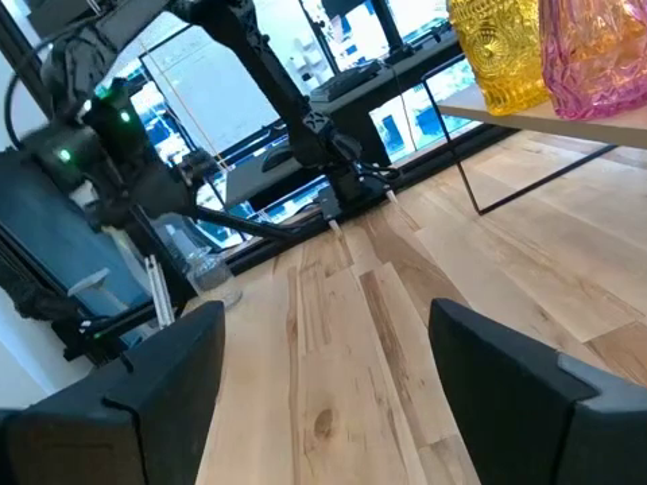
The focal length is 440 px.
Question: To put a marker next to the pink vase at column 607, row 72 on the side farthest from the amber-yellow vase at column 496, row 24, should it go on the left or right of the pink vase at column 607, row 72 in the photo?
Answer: Right.

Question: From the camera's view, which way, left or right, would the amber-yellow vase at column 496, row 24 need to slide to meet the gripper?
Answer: Left.

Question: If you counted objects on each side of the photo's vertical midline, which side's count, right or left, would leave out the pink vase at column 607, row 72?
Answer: Left.

